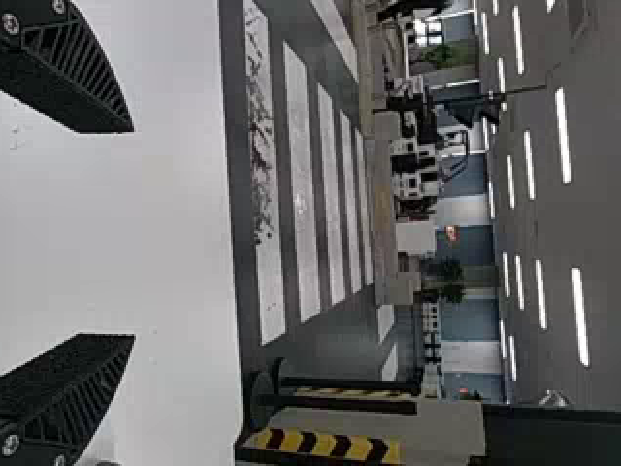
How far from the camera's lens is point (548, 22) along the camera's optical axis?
6111 mm

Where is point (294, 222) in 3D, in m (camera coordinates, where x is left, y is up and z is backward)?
(0.136, 0.083, -3.290)

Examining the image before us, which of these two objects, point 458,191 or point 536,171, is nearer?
point 536,171

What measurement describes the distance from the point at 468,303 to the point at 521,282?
4660 mm

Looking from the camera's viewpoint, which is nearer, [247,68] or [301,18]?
[247,68]

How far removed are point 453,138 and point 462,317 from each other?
613.7 centimetres

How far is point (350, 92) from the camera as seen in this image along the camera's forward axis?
5818 millimetres

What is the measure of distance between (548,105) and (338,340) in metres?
4.93

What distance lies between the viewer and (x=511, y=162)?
9842 millimetres

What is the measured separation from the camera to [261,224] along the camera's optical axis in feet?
8.82

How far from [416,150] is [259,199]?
7.23 meters

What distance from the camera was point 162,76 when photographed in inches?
22.03

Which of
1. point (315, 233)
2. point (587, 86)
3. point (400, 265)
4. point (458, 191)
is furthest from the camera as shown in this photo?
point (458, 191)

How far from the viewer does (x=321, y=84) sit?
438.1 centimetres

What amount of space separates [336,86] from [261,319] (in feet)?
11.17

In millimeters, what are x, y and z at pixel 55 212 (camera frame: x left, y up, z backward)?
(244, 19, -384)

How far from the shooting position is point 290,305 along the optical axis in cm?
307.7

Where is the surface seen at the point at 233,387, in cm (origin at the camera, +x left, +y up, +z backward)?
(12.7, -25.3, -68.3)

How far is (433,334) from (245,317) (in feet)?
43.83

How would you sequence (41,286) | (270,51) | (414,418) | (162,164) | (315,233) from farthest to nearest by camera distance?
1. (315,233)
2. (270,51)
3. (414,418)
4. (162,164)
5. (41,286)

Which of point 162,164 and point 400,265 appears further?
point 400,265

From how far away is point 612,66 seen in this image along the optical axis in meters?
4.22

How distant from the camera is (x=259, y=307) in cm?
256.1
